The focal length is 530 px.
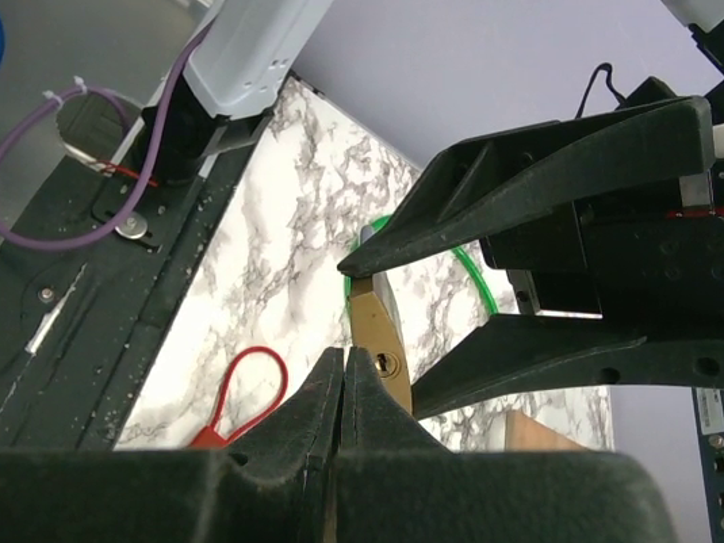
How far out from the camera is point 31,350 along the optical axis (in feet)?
1.391

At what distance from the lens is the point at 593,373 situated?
0.195 meters

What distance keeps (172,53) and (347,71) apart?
24.2cm

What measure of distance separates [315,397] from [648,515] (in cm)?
7.8

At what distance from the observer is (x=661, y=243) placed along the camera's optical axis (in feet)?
0.605

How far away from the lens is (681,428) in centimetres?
78.6

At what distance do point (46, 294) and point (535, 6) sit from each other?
0.611 m

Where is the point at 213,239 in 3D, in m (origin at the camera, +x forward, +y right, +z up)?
(0.564, -0.157, 0.034)

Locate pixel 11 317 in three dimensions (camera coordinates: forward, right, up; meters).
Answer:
(0.426, -0.281, -0.037)

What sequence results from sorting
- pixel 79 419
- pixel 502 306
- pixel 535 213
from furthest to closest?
1. pixel 502 306
2. pixel 79 419
3. pixel 535 213

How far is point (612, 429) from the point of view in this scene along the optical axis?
2.835ft

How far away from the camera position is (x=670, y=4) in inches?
8.66

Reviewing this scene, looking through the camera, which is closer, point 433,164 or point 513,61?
point 433,164

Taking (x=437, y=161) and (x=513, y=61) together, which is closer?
(x=437, y=161)

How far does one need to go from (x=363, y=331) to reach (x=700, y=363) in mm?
118

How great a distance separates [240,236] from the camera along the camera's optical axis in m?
0.584

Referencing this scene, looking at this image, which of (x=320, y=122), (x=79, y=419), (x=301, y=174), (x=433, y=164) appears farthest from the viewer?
(x=320, y=122)

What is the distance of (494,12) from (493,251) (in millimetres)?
529

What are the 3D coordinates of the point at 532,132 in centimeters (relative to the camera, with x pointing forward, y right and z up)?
(19.6, 6.3, 5.1)

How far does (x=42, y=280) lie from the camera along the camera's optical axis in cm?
44.8

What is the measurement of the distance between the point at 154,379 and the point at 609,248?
0.405 m

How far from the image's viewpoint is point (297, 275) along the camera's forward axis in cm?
60.9

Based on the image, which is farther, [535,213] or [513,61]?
[513,61]
